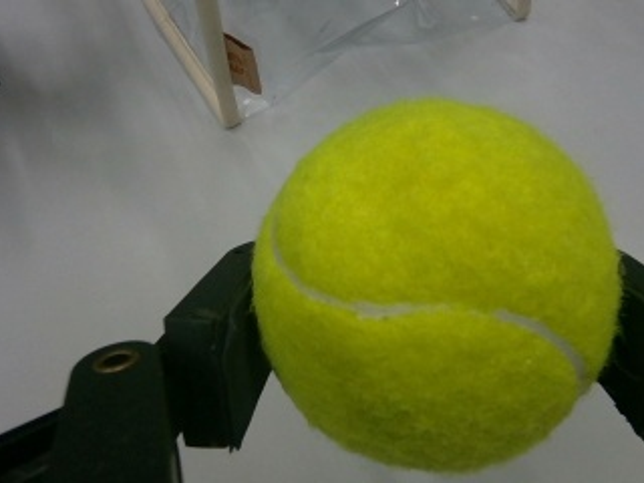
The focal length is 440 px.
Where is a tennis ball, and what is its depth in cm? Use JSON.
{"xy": [437, 280], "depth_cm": 5.5}
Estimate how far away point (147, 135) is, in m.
0.258
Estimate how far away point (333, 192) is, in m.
0.061
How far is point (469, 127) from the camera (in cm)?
6.4
